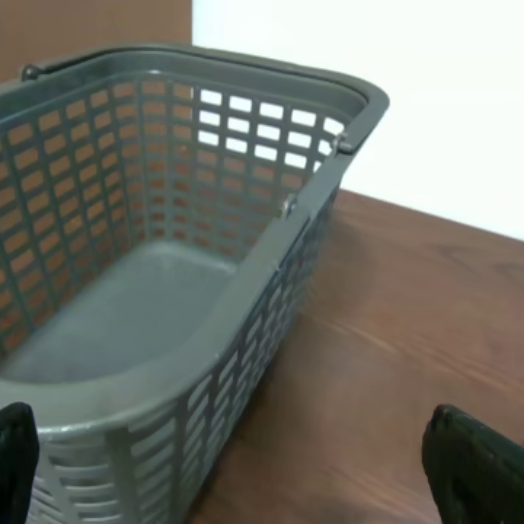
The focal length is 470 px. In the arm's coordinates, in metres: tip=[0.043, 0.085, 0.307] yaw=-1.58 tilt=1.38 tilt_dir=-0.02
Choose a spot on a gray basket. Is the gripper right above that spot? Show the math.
Gray basket: pixel (67, 220)
Where the gripper would land: below the image
Error right in the image: about -0.157 m
Error up in the image: about 0.371 m
Image right, in the arm's axes = (cos(yaw), sin(yaw)) = (cos(-1.58), sin(-1.58)) = (-0.009, -1.000)
Image up, in the arm's axes = (-sin(yaw), cos(yaw)) = (1.000, -0.009)
Move = error right * image right + error up * image up = -0.157 * (-0.009, -1.000) + 0.371 * (1.000, -0.009) = (0.372, 0.154) m
New position = tip + move = (0.043, 0.085) + (0.372, 0.154) = (0.415, 0.239) m
Distance to move = sqrt(0.372^2 + 0.154^2) = 0.403 m
Lined up (within 0.02 m)? 0.403 >= 0.02, so no
